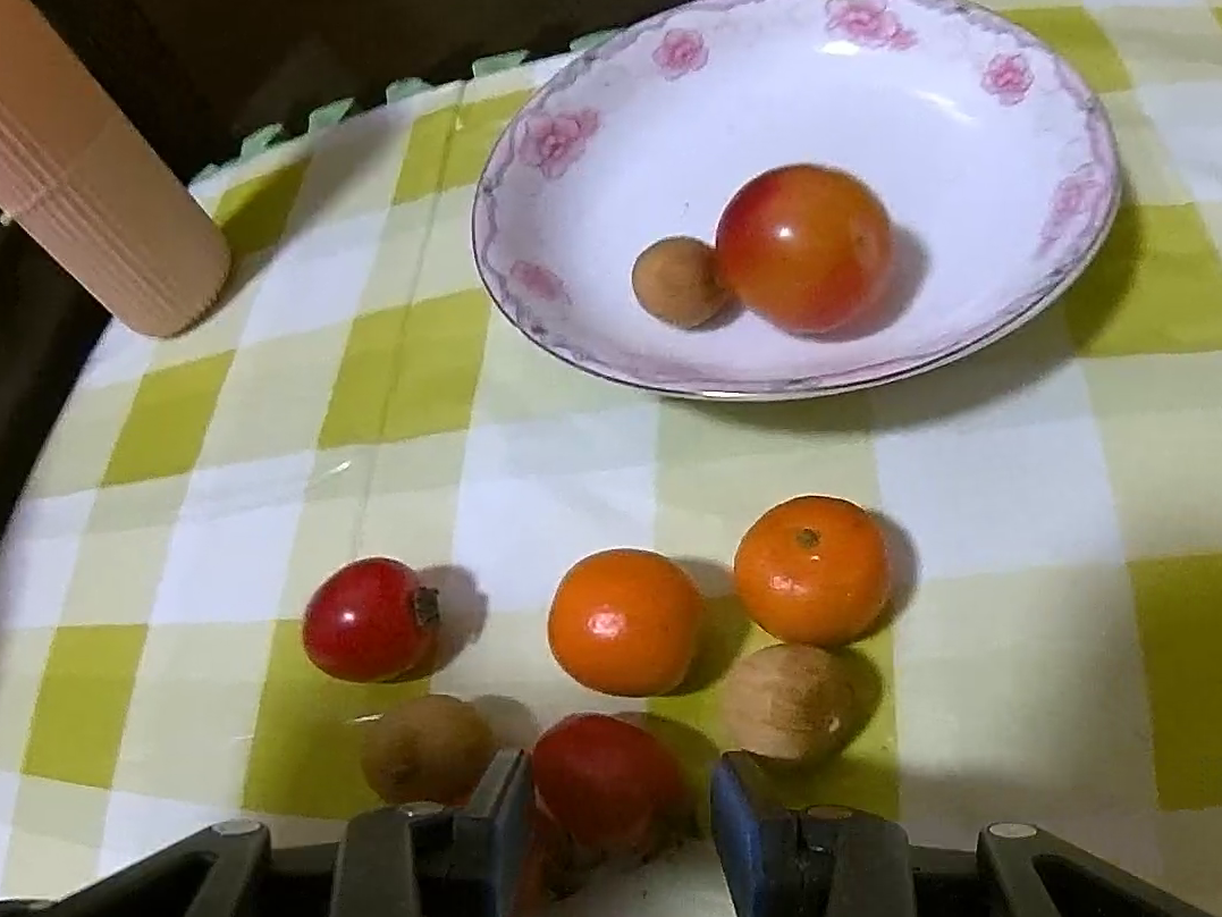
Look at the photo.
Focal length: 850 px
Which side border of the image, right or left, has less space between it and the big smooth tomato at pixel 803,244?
Right.
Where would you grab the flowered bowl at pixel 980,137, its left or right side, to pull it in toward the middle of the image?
Left.
